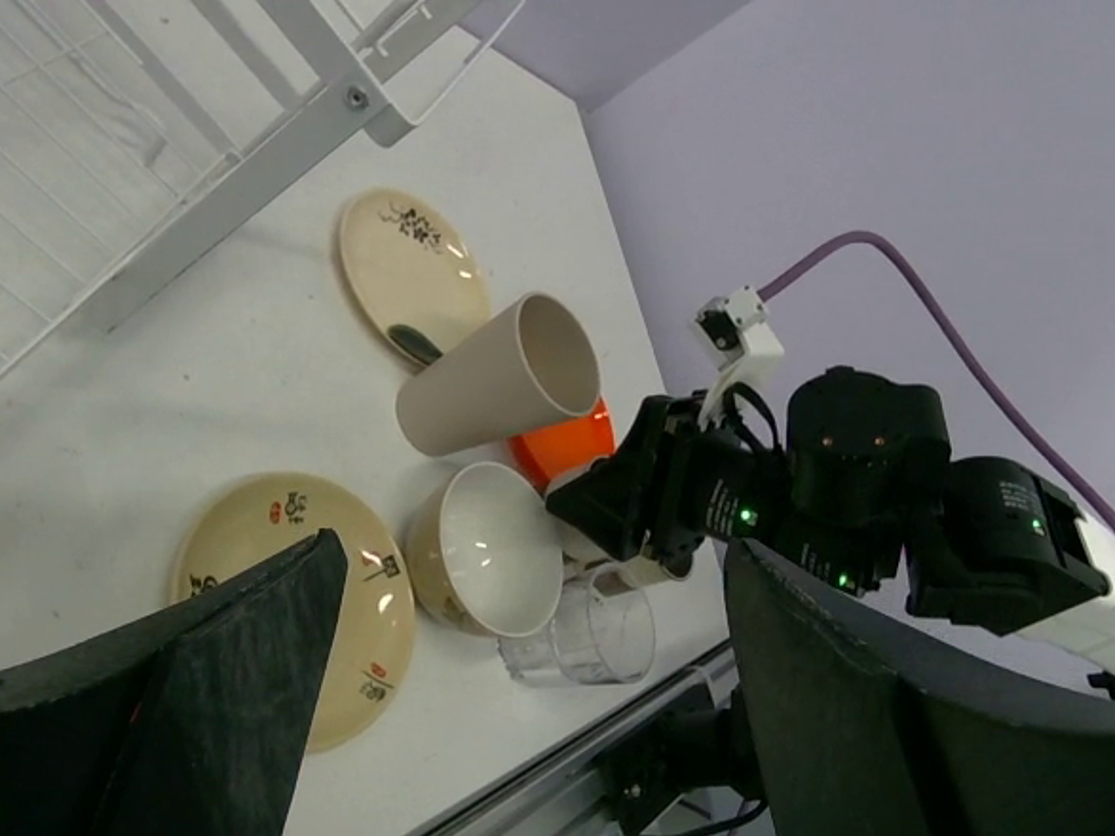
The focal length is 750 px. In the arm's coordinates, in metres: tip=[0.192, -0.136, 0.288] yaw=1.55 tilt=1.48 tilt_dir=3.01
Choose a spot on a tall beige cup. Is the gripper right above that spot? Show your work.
Tall beige cup: at (521, 375)
Where the gripper would land: (7, 722)
Error right in the image: about 0.167 m
Error up in the image: about 0.224 m
Image right, in the arm's axes = (cos(yaw), sin(yaw)) = (cos(1.55), sin(1.55)) = (0.021, 1.000)
Image up, in the arm's axes = (-sin(yaw), cos(yaw)) = (-1.000, 0.021)
Move = error right * image right + error up * image up = 0.167 * (0.021, 1.000) + 0.224 * (-1.000, 0.021) = (-0.220, 0.172) m
New position = tip + move = (0.192, -0.136) + (-0.220, 0.172) = (-0.028, 0.036) m
Length of the move = sqrt((-0.220)^2 + 0.172^2) = 0.279 m
Lined up (within 0.02 m)? 0.279 >= 0.02, so no
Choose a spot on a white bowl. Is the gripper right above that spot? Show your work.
White bowl: at (483, 551)
Where the gripper would land: (7, 722)
Error right in the image: about 0.252 m
Error up in the image: about 0.163 m
Image right, in the arm's axes = (cos(yaw), sin(yaw)) = (cos(1.55), sin(1.55)) = (0.021, 1.000)
Image up, in the arm's axes = (-sin(yaw), cos(yaw)) = (-1.000, 0.021)
Move = error right * image right + error up * image up = 0.252 * (0.021, 1.000) + 0.163 * (-1.000, 0.021) = (-0.158, 0.255) m
New position = tip + move = (0.192, -0.136) + (-0.158, 0.255) = (0.034, 0.119) m
Length of the move = sqrt((-0.158)^2 + 0.255^2) = 0.300 m
Lined up (within 0.02 m)? 0.300 >= 0.02, so no
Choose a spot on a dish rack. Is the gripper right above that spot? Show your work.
Dish rack: at (130, 128)
Where the gripper would land: (7, 722)
Error right in the image: about -0.055 m, ignoring height (the point only appears right of the landing spot because of the viewpoint)
Error up in the image: about 0.322 m
Image right, in the arm's axes = (cos(yaw), sin(yaw)) = (cos(1.55), sin(1.55)) = (0.021, 1.000)
Image up, in the arm's axes = (-sin(yaw), cos(yaw)) = (-1.000, 0.021)
Move = error right * image right + error up * image up = -0.055 * (0.021, 1.000) + 0.322 * (-1.000, 0.021) = (-0.323, -0.048) m
New position = tip + move = (0.192, -0.136) + (-0.323, -0.048) = (-0.131, -0.184) m
Length of the move = sqrt((-0.323)^2 + (-0.048)^2) = 0.327 m
Lined up (within 0.02 m)? 0.327 >= 0.02, so no
